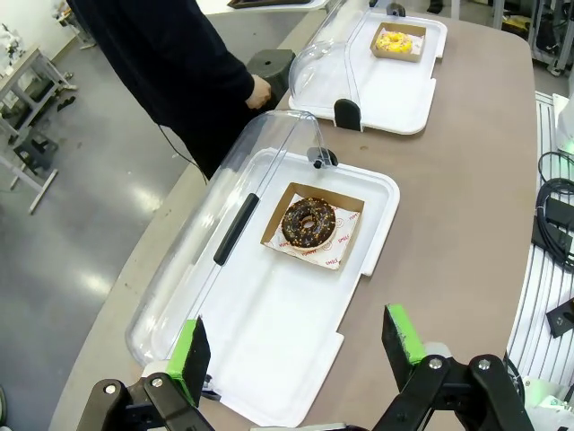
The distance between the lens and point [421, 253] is 0.50 m.
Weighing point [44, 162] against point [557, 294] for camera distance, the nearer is point [557, 294].
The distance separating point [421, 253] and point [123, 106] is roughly 2.99 m.
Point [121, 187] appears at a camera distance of 2.13 m.
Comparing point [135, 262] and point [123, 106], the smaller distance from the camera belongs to point [135, 262].
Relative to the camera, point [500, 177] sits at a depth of 0.51 m.
